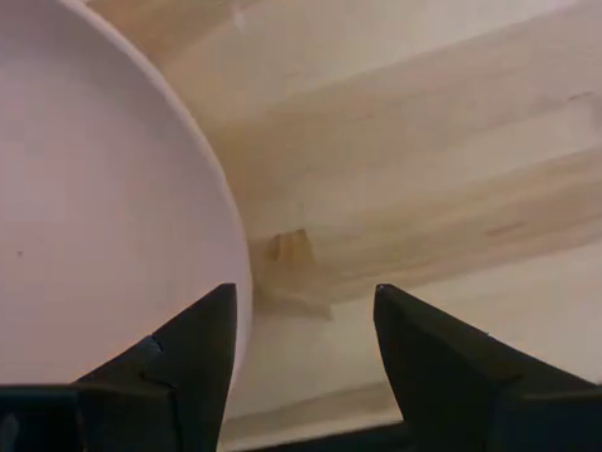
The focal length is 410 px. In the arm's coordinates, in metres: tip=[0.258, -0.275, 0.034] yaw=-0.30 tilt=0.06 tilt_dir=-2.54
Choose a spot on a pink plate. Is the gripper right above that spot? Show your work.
Pink plate: pixel (14, 188)
Where the gripper would land: (302, 243)
Gap right in the image ≈ -0.104 m
Gap up in the image ≈ 0.019 m
Image right, in the arm's axes = (cos(yaw), sin(yaw)) = (cos(-0.30), sin(-0.30)) = (0.955, -0.296)
Image up, in the arm's axes = (-sin(yaw), cos(yaw)) = (0.296, 0.955)
Move = gap right · image right + gap up · image up = -0.104 · (0.955, -0.296) + 0.019 · (0.296, 0.955) = (-0.094, 0.049) m
Goal = tip + move = (0.258, -0.275) + (-0.094, 0.049) = (0.164, -0.226) m
Distance to move = √((-0.094)² + 0.049²) = 0.106 m
Lined up (within 0.02 m)? 0.106 ≥ 0.02, so no
